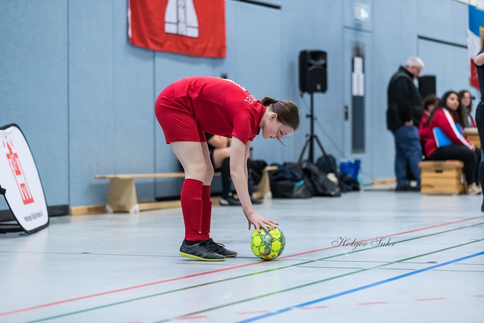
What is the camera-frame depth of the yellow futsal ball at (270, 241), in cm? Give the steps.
Edge pixels: (250, 243), (285, 243)
True size across the view: about 18.8 cm
Apparent size = 285 - 250 = 35 px
Focal length: about 1120 px
Depth = focal length * true size / apparent size = 1120 * 18.8 / 35 = 601.6 cm
